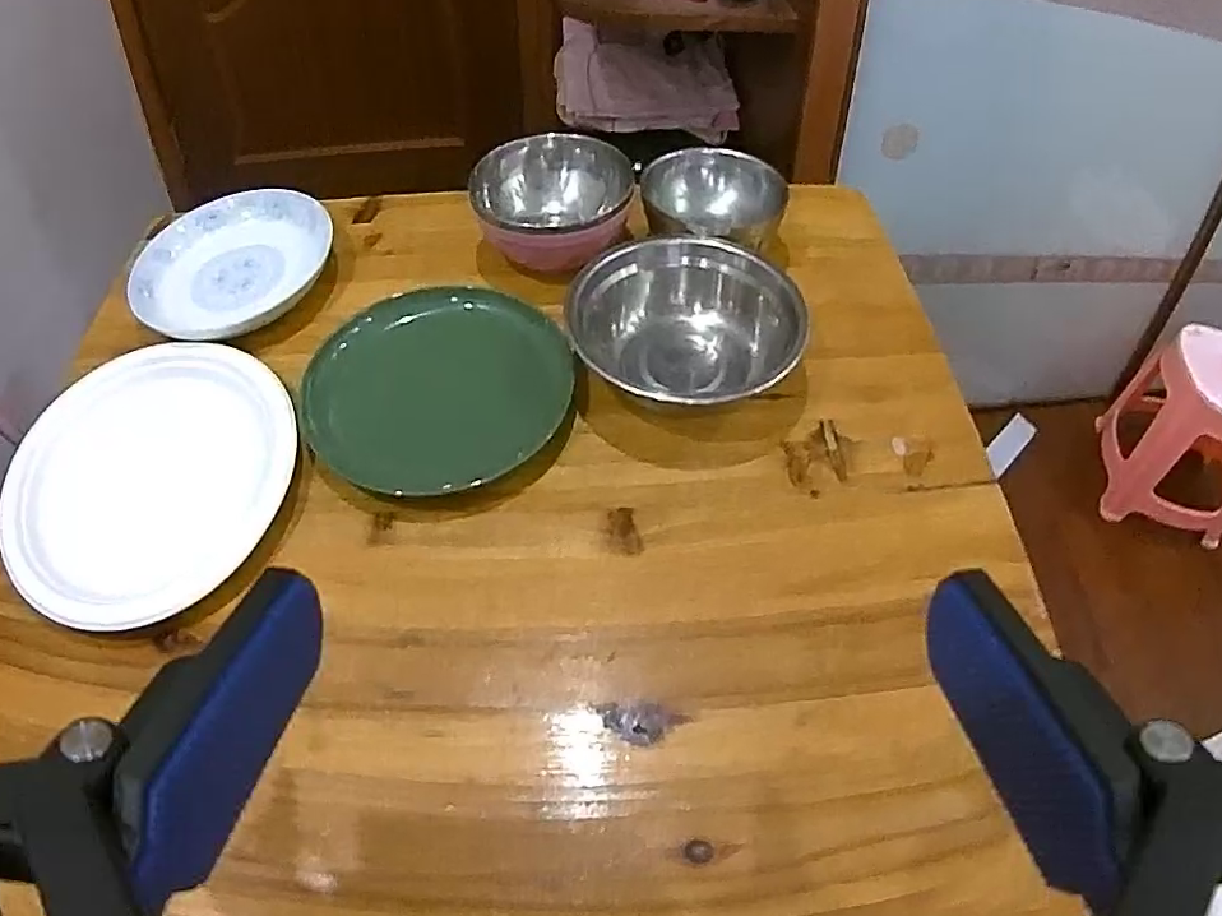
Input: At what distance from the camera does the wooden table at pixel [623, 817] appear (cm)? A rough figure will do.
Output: 31 cm.
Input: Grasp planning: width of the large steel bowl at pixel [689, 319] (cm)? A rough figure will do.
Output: 15 cm, roughly.
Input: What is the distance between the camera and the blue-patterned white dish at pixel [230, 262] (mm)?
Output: I'd say 579 mm.
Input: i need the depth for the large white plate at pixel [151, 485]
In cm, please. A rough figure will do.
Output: 43 cm or so.
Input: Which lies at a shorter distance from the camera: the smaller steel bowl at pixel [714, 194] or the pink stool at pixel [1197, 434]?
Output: The closer one is the smaller steel bowl.
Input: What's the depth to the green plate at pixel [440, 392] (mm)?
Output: Its depth is about 483 mm.
